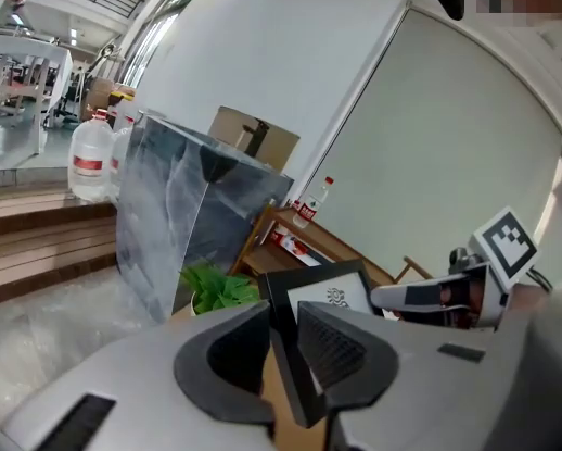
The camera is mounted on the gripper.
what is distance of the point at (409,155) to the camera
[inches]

29.6 in from the camera.

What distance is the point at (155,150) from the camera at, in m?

Looks like 0.388 m.

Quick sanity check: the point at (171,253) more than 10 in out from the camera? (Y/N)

Y.

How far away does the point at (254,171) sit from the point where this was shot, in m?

Roughly 0.438 m from the viewpoint.

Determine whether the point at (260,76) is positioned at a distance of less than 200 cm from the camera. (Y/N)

Y.

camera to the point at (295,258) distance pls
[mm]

Estimated at 912 mm.

